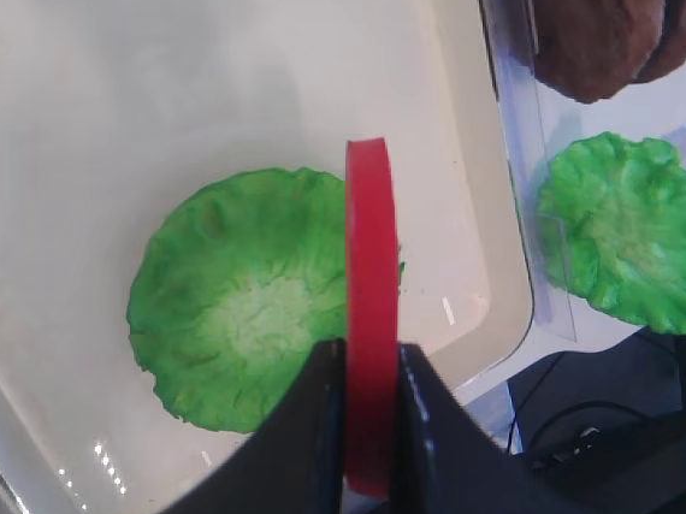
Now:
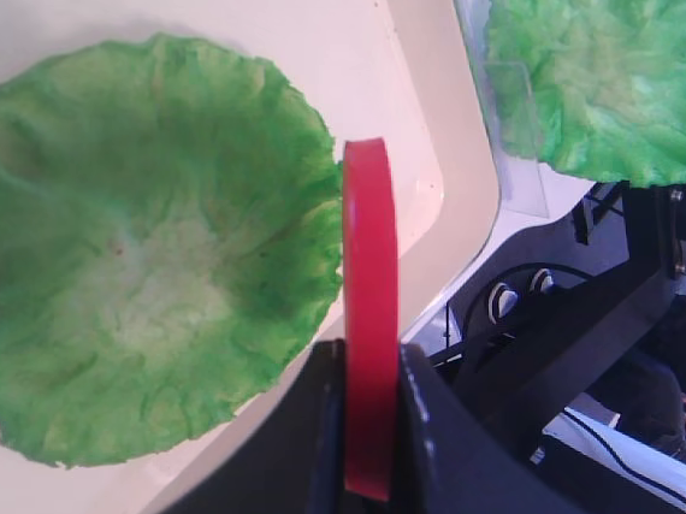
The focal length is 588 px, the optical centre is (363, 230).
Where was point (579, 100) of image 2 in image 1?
[611, 253]
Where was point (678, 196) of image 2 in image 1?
out of view
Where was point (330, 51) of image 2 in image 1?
[414, 187]
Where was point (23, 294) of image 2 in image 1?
[191, 302]
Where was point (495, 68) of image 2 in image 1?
[542, 218]
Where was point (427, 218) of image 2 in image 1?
[473, 321]
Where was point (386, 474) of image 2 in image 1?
on the gripper
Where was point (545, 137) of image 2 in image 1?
[586, 278]
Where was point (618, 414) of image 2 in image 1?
out of view
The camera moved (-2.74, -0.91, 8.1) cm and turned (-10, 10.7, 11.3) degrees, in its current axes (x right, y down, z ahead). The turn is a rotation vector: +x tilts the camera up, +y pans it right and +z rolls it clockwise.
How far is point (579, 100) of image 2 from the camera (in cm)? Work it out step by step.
In image 1: (611, 253)
Lens distortion: small
With the camera's turn undone = (611, 253) rotated by (10, -10.7, -11.3) degrees = (483, 115)
Shift in x = 483 - 579 = -96 px
Pixels from centre = 483 - 363 = 120 px
Depth = (focal length * move right - pixels from centre * move ahead) / shift = (588 * (-2.74) - 120 * 8.1) / (-96) = (-1611.12 - 972) / (-96) = -2583.12 / (-96) = 26.9 cm
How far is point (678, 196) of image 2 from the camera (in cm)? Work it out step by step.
In image 1: out of view, so can't triangulate
Depth by eye: about 41.6 cm
